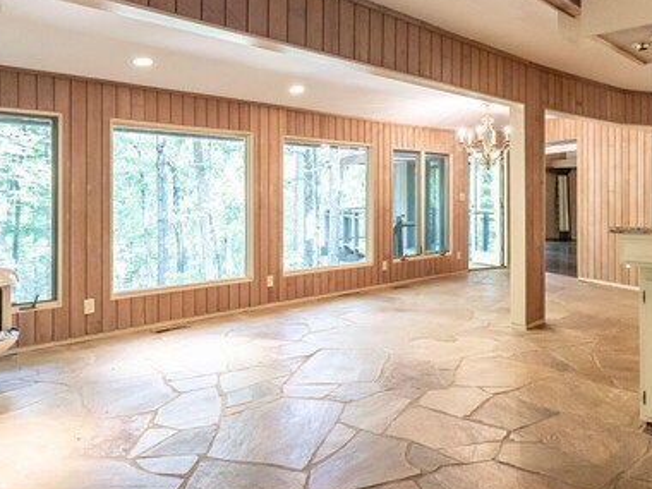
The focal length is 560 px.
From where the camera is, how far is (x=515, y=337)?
16.3 feet

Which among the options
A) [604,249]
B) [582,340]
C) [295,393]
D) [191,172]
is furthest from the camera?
[604,249]

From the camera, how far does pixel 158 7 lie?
267cm

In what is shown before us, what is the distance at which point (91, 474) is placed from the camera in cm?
295

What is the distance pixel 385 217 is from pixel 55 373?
440 centimetres

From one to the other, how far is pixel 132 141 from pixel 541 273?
4.15 metres

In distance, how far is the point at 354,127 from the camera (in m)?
7.31

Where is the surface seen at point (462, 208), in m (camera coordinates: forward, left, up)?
(8.71, -2.17, 0.57)

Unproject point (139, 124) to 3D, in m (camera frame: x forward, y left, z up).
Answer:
(5.59, 1.73, 1.16)

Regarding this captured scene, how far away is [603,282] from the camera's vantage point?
24.6 feet

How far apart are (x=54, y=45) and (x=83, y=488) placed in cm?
333

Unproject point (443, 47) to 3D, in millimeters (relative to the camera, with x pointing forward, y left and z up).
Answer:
(4171, -914, 1536)

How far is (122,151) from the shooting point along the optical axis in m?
5.63

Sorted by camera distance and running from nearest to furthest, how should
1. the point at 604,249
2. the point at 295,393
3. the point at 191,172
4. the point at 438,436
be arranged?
the point at 438,436
the point at 295,393
the point at 191,172
the point at 604,249

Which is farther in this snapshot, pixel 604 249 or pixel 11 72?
pixel 604 249

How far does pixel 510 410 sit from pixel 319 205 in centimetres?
430

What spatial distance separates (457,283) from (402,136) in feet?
7.33

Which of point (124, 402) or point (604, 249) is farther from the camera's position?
point (604, 249)

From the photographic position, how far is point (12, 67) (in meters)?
4.88

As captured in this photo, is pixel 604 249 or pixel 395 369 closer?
pixel 395 369

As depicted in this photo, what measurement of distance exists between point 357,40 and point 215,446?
2.48m

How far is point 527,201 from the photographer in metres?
5.08

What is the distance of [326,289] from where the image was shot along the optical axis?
723 centimetres
